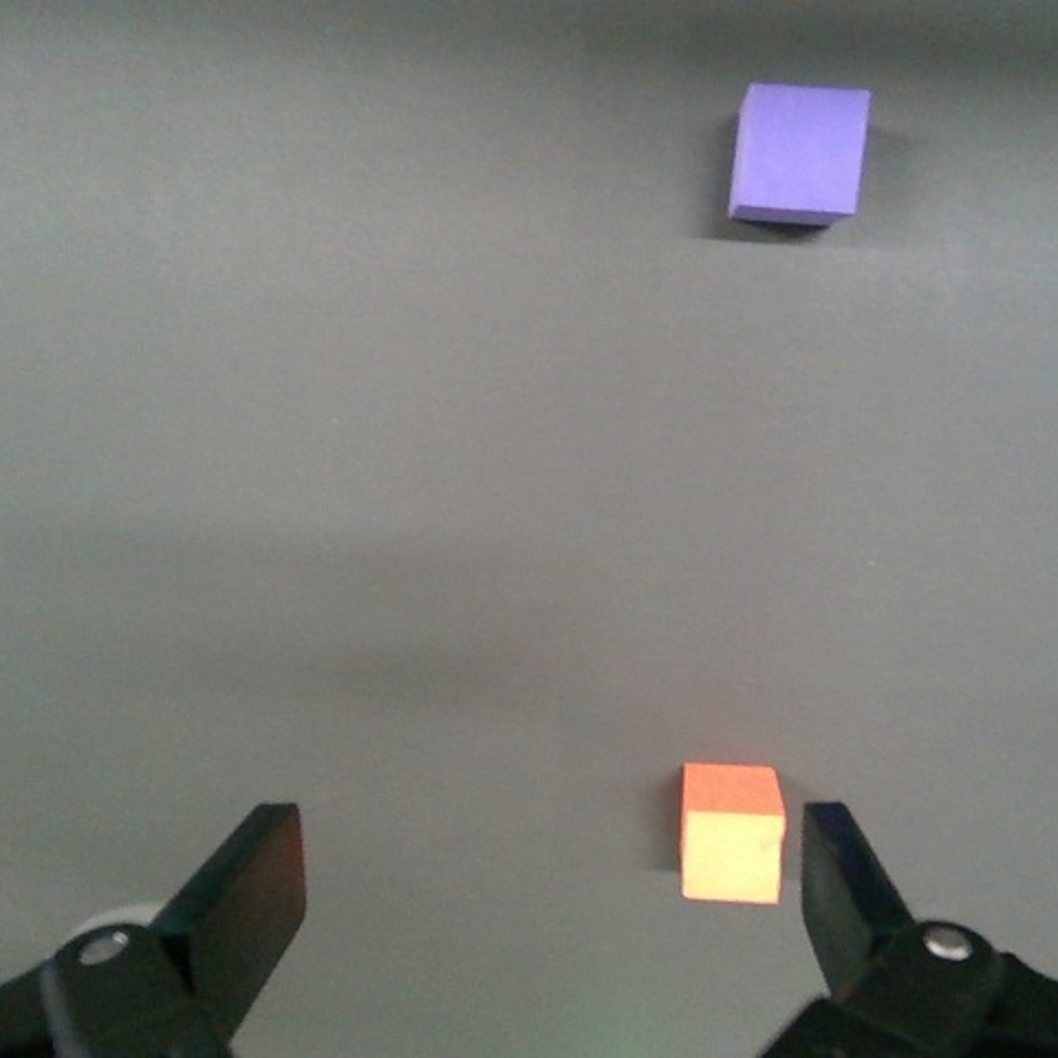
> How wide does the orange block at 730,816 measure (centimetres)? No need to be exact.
About 6 cm.
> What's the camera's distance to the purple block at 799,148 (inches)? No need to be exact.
About 17 in.
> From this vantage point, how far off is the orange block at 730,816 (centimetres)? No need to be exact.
About 53 cm.
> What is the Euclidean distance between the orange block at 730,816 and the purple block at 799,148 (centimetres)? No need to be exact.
About 39 cm.
